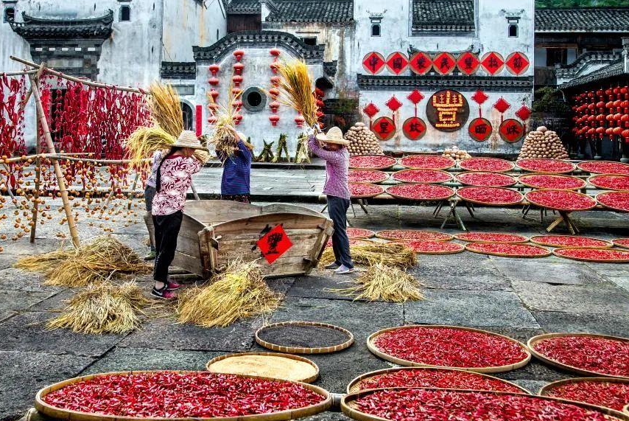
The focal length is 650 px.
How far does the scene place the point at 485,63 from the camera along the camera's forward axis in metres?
28.0

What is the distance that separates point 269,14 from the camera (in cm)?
3016

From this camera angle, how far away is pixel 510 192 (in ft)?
35.8

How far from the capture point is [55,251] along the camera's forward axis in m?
7.31

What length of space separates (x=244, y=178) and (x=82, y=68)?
21.1m

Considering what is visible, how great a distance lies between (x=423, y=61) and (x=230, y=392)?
26.7 m

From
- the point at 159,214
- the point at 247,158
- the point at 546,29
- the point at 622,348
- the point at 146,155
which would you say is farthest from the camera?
the point at 546,29

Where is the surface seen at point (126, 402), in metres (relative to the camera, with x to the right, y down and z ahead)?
(-0.85, 0.87, 2.94)

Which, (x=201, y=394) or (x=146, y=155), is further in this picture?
(x=146, y=155)

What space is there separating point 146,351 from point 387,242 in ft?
15.2

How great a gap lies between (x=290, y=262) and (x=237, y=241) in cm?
77

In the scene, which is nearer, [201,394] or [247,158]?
[201,394]

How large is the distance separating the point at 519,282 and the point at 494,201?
380 centimetres

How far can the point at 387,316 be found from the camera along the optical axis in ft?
18.3

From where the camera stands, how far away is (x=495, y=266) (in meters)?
7.86

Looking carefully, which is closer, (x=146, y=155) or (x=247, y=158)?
(x=146, y=155)

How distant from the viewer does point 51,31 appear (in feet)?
86.9

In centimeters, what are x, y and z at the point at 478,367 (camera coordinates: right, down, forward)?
(104, 99, 415)

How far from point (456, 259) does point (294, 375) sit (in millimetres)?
4709

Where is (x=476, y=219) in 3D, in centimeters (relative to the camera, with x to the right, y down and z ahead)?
(304, 16, 1225)

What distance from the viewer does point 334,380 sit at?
4051 mm

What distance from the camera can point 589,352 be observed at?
457cm

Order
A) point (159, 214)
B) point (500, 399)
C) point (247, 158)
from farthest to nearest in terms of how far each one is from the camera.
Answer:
point (247, 158) → point (159, 214) → point (500, 399)
